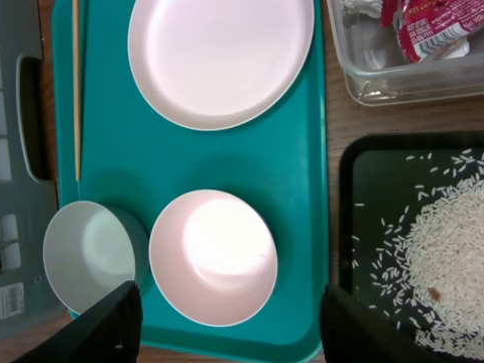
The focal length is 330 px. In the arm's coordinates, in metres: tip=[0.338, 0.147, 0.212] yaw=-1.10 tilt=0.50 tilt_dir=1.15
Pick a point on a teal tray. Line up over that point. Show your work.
Teal tray: pixel (152, 160)
Where the gripper would land: (307, 209)
Error right in the picture ≈ -0.165 m
Error up in the picture ≈ 0.045 m
Picture right, in the arm's axes = (cos(yaw), sin(yaw)) = (cos(-1.10), sin(-1.10)) = (0.454, -0.891)
Picture up, in the arm's axes = (-sin(yaw), cos(yaw)) = (0.891, 0.454)
Move = error right × picture right + error up × picture up = -0.165 × (0.454, -0.891) + 0.045 × (0.891, 0.454) = (-0.035, 0.167) m
New position = tip + move = (0.338, 0.147) + (-0.035, 0.167) = (0.303, 0.314) m
Distance to move = √((-0.035)² + 0.167²) = 0.171 m
Lined up before the move (within 0.02 m)? 0.171 ≥ 0.02, so no
